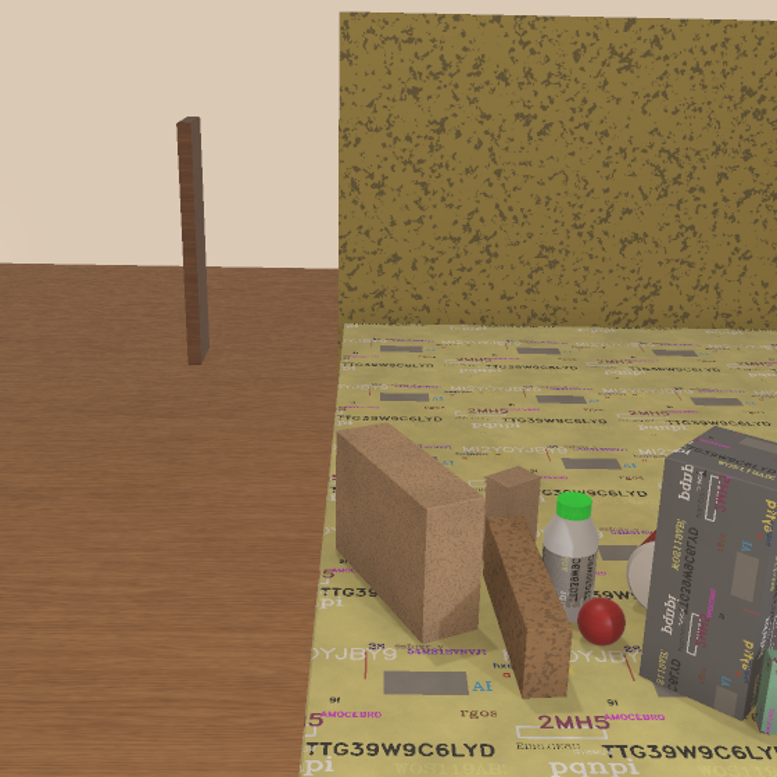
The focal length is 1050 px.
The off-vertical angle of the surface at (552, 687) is 0 deg.
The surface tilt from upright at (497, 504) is 0 deg.
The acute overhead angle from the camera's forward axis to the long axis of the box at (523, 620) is 5 deg.
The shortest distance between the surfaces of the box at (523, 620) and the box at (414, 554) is 0.7 inches.
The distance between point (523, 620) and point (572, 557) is 4.3 inches.
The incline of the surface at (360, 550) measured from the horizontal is 90 deg.
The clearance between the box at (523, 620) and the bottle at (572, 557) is 0.2 inches.
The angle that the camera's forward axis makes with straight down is 70 deg.
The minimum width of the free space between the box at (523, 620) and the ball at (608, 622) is 1.0 inches.
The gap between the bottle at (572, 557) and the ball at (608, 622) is 0.5 inches.
